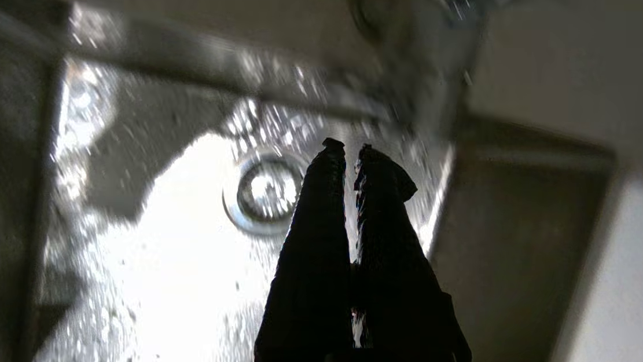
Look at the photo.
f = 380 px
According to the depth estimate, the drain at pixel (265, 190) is 47.0 cm from the camera.
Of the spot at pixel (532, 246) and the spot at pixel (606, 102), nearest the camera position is the spot at pixel (606, 102).
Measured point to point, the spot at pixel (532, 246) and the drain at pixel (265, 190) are 29.6 cm apart.
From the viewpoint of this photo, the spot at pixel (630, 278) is 37.5 cm away.
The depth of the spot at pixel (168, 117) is 42.5 cm.
